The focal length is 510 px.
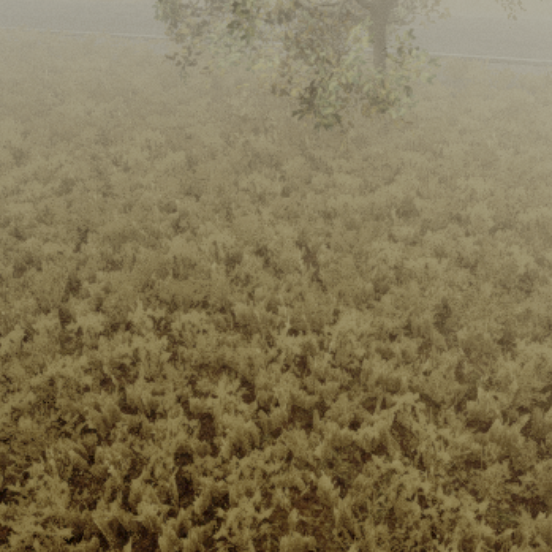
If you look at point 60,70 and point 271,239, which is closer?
point 271,239

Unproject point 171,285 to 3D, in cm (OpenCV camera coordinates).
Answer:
(-143, 10, 698)

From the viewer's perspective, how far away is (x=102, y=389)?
5787mm

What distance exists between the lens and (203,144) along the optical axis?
11048mm

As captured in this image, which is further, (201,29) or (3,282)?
(201,29)

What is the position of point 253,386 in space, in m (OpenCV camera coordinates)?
(-0.27, 1.31, 6.29)

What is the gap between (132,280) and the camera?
7.47 m

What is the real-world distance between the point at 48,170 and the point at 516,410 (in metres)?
9.43

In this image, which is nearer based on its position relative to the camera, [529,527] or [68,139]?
[529,527]

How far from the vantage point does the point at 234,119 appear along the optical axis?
12368 millimetres

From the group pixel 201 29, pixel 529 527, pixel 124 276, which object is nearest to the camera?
pixel 529 527

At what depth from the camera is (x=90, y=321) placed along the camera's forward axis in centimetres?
663

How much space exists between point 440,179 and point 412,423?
599 cm

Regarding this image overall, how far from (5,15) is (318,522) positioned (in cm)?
2796

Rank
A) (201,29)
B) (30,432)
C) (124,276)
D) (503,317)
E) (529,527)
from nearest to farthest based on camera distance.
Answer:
(529,527) < (30,432) < (503,317) < (124,276) < (201,29)

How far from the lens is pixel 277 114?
38.3 feet

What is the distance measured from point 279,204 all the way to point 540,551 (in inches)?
235

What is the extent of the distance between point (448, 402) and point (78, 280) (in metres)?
5.61

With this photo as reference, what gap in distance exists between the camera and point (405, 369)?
19.6ft

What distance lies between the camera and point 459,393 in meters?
6.02

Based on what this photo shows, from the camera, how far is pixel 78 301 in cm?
729

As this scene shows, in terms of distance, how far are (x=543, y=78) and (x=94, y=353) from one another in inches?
546

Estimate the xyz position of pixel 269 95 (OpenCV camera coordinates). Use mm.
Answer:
(-166, -4680, 12646)
